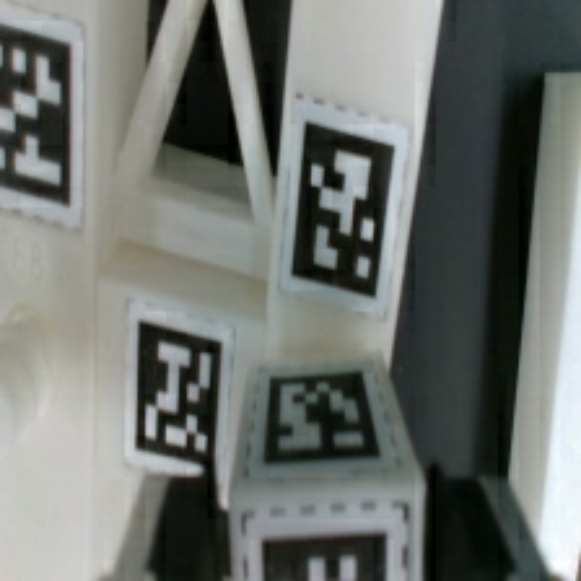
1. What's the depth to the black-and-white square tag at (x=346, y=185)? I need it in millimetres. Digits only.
89
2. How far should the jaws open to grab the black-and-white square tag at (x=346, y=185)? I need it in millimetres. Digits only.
24
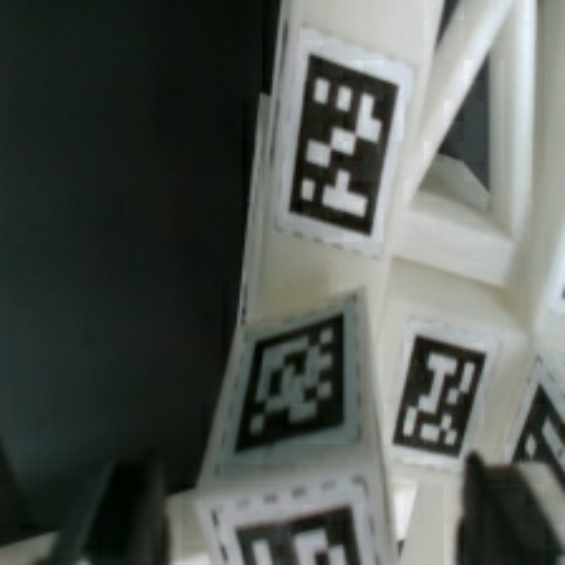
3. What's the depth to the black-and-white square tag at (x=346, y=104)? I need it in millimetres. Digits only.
84
